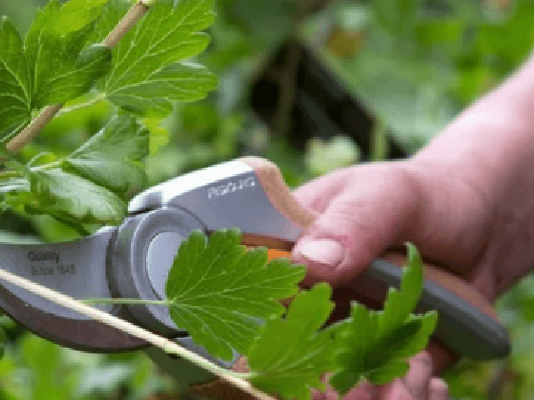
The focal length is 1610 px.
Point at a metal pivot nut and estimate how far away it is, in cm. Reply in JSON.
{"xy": [149, 261], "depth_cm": 61.2}
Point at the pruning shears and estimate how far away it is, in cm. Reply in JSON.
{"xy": [158, 247], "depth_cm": 61.7}
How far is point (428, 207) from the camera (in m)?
0.764
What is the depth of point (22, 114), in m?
0.511
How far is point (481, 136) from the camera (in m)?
0.866
